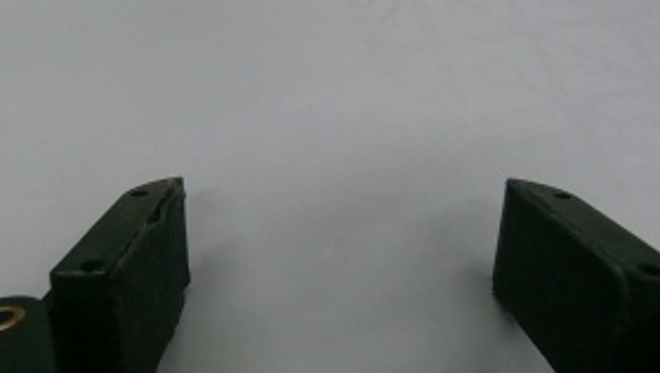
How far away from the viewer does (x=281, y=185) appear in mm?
146

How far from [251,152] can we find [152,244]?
0.074 meters

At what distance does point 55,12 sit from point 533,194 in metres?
0.163

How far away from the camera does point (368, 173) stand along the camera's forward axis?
0.160 metres

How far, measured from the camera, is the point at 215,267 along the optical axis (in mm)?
126

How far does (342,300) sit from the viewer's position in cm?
13.0

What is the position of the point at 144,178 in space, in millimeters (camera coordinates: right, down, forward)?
(-50, -2, 135)

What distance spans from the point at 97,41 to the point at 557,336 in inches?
6.22

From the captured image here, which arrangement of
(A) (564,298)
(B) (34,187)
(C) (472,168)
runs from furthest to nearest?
(C) (472,168) → (B) (34,187) → (A) (564,298)

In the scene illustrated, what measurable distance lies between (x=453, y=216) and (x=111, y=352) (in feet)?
0.371

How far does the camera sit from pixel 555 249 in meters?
0.089

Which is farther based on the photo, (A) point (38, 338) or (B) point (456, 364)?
(B) point (456, 364)

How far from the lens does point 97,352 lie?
0.223ft

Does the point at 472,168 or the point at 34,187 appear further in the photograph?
the point at 472,168

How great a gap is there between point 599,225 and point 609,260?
0.041ft

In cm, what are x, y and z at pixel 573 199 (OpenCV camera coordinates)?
(4.5, 0.2, 9.8)

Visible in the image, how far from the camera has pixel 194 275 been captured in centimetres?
12.5

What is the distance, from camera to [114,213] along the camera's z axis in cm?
8.3

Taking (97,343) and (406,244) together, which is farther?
(406,244)

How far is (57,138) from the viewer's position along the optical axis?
0.135 m

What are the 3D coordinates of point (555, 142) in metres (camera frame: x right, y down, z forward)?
(0.077, -0.015, 0.183)

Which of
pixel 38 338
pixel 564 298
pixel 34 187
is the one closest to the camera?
pixel 38 338
